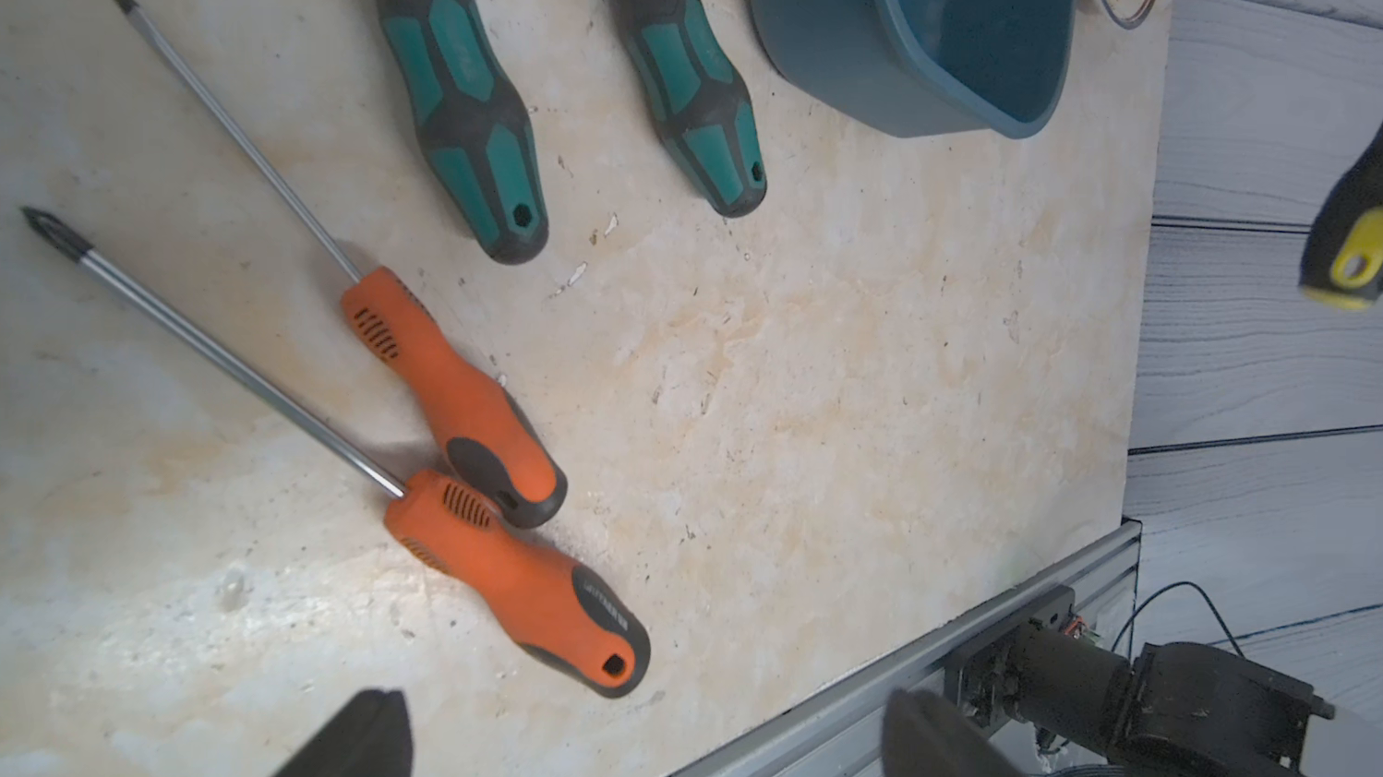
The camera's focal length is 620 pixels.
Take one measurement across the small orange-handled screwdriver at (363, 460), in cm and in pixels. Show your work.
Physical size ≈ 19.5 cm
Edge pixels: (35, 208), (643, 675)
Size in pixels = √((643 − 35)² + (675 − 208)²) = 767 px
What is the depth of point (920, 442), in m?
0.363
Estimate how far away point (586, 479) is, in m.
0.221
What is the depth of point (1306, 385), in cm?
56.1
